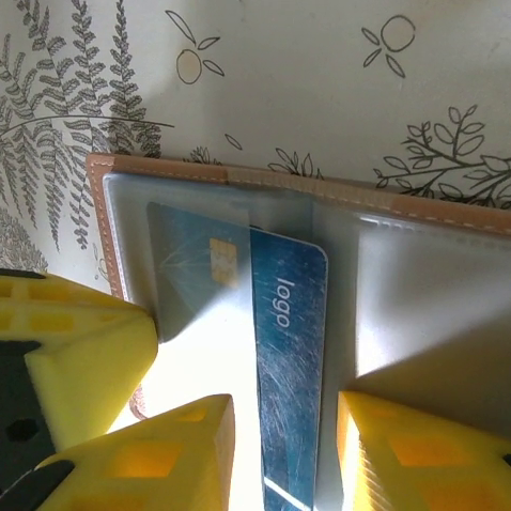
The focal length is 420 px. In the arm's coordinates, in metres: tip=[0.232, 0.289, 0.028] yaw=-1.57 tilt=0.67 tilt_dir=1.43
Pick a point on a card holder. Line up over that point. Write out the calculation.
Card holder: pixel (471, 315)
Where the gripper would land: (304, 396)
Error right in the image ~ 0.032 m
Error up in the image ~ 0.030 m
Image right, in the arm's axes = (cos(yaw), sin(yaw)) = (cos(-1.57), sin(-1.57)) = (0.001, -1.000)
Image up, in the arm's axes = (-sin(yaw), cos(yaw)) = (1.000, 0.001)
Move = error right * image right + error up * image up = 0.032 * (0.001, -1.000) + 0.030 * (1.000, 0.001) = (0.030, -0.032) m
Target = tip + move = (0.232, 0.289) + (0.030, -0.032) = (0.262, 0.257) m
Length of the move = sqrt(0.030**2 + (-0.032)**2) = 0.044 m
Lined up before moving (within 0.02 m)? 0.044 >= 0.02, so no
